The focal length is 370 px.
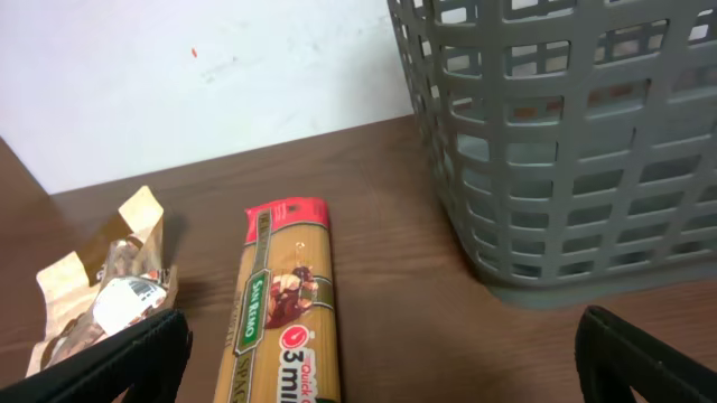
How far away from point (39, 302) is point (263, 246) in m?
0.279

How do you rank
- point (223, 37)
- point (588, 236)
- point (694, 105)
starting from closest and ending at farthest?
point (694, 105)
point (588, 236)
point (223, 37)

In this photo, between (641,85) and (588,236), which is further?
(588,236)

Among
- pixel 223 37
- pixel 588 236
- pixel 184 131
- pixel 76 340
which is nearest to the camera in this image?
pixel 588 236

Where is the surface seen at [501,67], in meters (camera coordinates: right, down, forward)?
(0.058, -0.056, 0.151)

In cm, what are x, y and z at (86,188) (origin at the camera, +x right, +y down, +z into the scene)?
(-48.9, -2.5, 64.1)

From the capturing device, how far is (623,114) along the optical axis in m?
0.159

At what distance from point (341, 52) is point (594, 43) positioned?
0.469 m

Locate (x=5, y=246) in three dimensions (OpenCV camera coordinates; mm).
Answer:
(-518, 65, 524)

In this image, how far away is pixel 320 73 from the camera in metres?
0.573

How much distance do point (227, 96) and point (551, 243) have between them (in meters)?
0.528

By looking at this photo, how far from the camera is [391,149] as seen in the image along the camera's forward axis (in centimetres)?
52.7

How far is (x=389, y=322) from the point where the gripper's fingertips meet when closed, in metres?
0.203

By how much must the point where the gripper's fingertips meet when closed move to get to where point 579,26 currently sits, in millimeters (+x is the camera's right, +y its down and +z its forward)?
(82, -99, 39)

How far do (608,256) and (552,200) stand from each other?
3.06 inches

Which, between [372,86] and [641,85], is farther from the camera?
[372,86]

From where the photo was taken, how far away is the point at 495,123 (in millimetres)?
170

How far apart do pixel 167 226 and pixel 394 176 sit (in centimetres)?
30.7

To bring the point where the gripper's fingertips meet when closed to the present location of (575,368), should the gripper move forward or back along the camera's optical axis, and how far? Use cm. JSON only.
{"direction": "back", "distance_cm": 1.8}

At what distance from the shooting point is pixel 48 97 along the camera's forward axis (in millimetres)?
559

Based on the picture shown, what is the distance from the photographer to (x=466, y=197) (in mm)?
228

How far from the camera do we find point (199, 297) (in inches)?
13.97

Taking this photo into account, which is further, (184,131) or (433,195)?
(184,131)

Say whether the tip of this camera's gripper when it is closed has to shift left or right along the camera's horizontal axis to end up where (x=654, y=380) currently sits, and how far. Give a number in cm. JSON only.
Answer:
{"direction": "right", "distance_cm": 5.2}

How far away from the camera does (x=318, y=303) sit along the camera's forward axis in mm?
273

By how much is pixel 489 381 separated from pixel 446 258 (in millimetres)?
118

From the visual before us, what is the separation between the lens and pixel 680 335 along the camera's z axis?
0.760 feet
